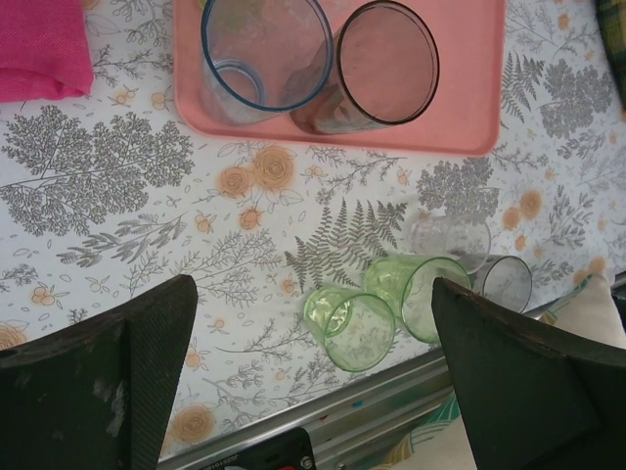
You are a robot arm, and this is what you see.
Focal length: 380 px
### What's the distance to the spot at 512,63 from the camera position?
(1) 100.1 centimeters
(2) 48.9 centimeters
2

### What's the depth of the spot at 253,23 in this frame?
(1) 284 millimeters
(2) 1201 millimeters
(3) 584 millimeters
1

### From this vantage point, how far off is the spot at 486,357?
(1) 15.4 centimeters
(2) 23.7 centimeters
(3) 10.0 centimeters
3

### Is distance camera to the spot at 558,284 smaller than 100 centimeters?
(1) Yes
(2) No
1

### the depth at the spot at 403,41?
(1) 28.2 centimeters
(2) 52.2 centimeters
1

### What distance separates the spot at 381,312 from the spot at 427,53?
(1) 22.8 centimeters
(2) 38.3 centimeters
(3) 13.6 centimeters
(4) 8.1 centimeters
1

